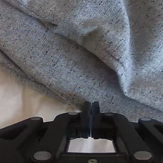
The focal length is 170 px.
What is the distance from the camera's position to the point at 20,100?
19.5cm

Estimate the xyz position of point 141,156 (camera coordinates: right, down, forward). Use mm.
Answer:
(23, 30, 60)

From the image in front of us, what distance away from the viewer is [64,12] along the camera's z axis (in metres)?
0.142

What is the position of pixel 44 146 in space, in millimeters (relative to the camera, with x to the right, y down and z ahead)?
(-16, 28, 69)

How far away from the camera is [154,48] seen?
0.145 meters

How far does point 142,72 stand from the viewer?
15.0cm

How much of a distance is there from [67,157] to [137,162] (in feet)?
0.089

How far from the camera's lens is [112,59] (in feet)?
0.454

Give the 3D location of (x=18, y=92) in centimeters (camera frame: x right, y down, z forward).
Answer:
(-7.7, 1.4, 19.5)

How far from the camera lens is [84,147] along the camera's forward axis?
0.187 m

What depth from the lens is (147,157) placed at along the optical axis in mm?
59

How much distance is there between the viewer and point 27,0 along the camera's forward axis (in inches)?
5.79

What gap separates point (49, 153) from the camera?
0.064 meters
